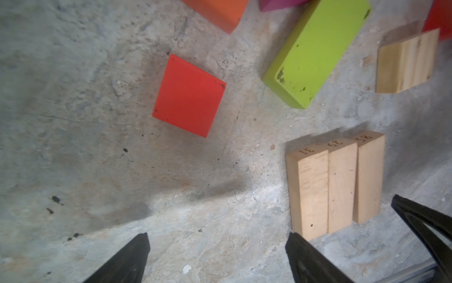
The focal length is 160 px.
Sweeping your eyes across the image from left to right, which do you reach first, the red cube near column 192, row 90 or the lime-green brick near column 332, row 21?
the red cube

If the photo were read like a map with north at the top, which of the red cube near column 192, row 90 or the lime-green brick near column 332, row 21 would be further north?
the lime-green brick

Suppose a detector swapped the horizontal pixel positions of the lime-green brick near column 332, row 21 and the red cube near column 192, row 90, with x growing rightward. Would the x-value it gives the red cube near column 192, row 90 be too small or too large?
too large

